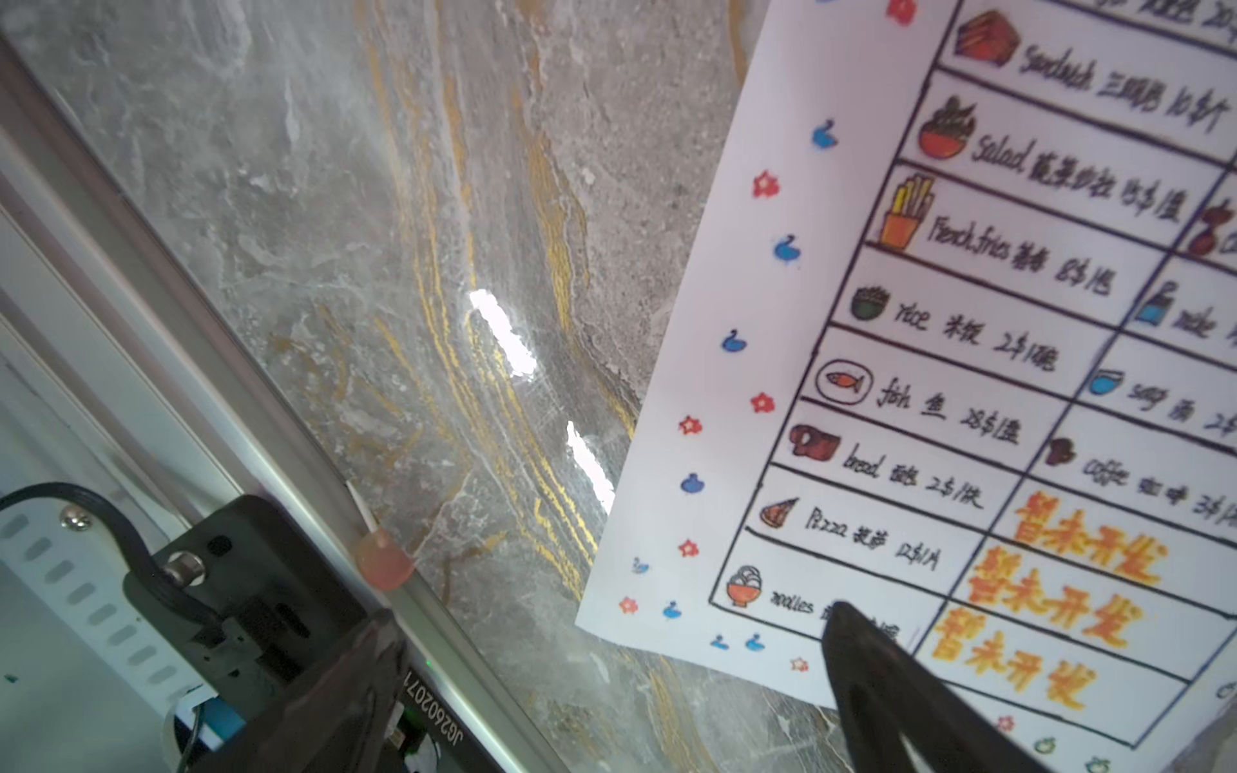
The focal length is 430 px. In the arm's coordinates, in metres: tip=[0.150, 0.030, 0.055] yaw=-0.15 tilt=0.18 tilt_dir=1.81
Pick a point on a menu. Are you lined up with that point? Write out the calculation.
Menu: at (938, 428)
Where the gripper would land: (624, 503)
Error right in the picture ≈ 0.089 m
Error up in the picture ≈ 0.028 m
Picture right, in the arm's axes = (cos(yaw), sin(yaw)) = (cos(-0.15), sin(-0.15)) = (0.989, -0.149)
Picture up, in the arm's axes = (-sin(yaw), cos(yaw)) = (0.149, 0.989)
Move = error right × picture right + error up × picture up = 0.089 × (0.989, -0.149) + 0.028 × (0.149, 0.989) = (0.092, 0.014) m
New position = tip + move = (0.150, 0.030) + (0.092, 0.014) = (0.242, 0.044) m
Distance to move = √(0.092² + 0.014²) = 0.093 m
Lined up (within 0.02 m)? 0.093 ≥ 0.02, so no
